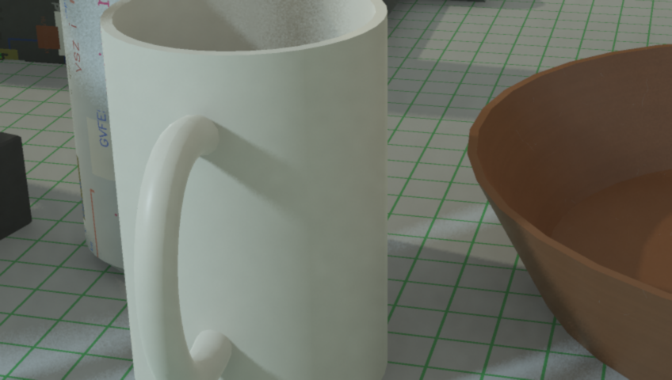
measured distance the spot at pixel [549, 180] to the mug @ [251, 185]:
0.17m.
the mug @ [251, 185] distance to camera:
0.30m.
the spot at pixel [109, 37]-the spot at pixel [549, 180] closer to camera:
The spot at pixel [109, 37].
measured depth of the spot at pixel [148, 233]:
0.27m.
